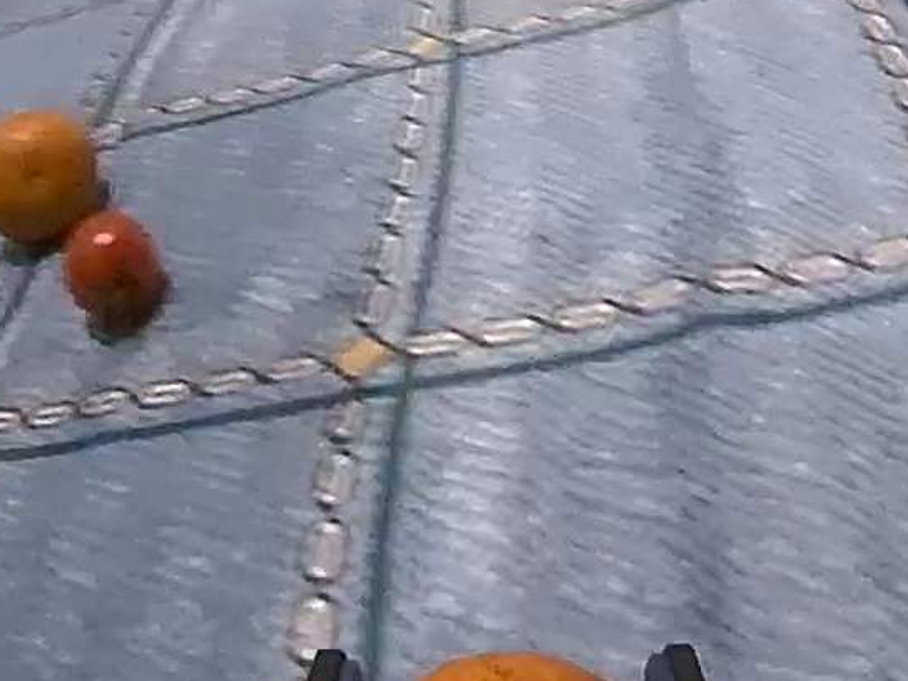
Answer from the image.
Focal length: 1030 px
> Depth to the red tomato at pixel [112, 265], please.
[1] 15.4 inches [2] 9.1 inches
2
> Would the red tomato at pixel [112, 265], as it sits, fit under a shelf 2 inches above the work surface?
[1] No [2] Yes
2
